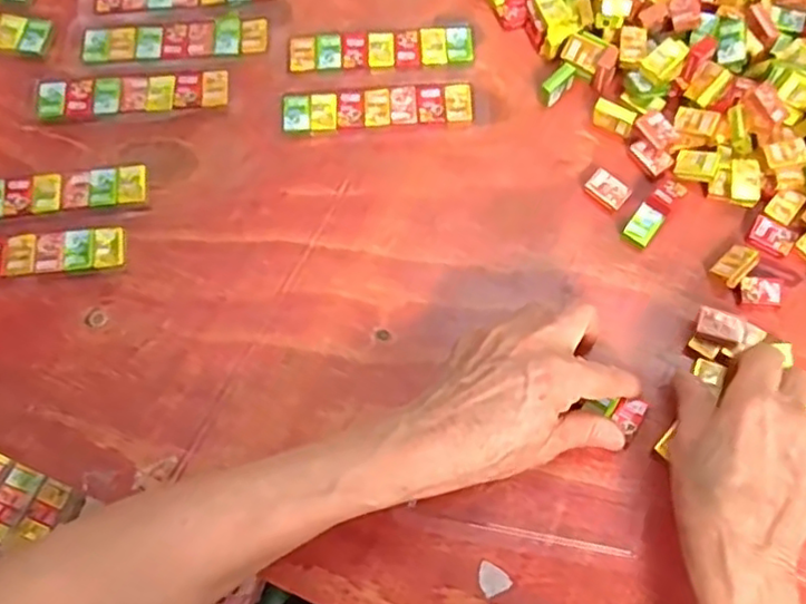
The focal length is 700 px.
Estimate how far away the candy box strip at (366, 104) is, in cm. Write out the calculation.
Edges: (281, 115), (473, 101)
Real size ~ 12.2 cm
Size in pixels = sqrt((473 - 281)**2 + (115 - 101)**2) = 193 px
Distance = focal length * real size / size in pixels = 700 * 12.2 / 193 = 44.2 cm
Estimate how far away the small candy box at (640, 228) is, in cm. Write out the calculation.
Edges: (654, 208), (631, 243)
Real size ~ 2.6 cm
Size in pixels = sqrt((654 - 631)**2 + (243 - 208)**2) = 42 px
Distance = focal length * real size / size in pixels = 700 * 2.6 / 42 = 43.3 cm
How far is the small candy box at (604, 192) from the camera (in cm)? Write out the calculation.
Edges: (588, 176), (624, 203)
Real size ~ 2.7 cm
Size in pixels = sqrt((624 - 588)**2 + (203 - 176)**2) = 45 px
Distance = focal length * real size / size in pixels = 700 * 2.7 / 45 = 42.0 cm
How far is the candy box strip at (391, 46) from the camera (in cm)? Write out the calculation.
Edges: (288, 56), (474, 43)
Real size ~ 12.1 cm
Size in pixels = sqrt((474 - 288)**2 + (56 - 43)**2) = 186 px
Distance = focal length * real size / size in pixels = 700 * 12.1 / 186 = 45.5 cm
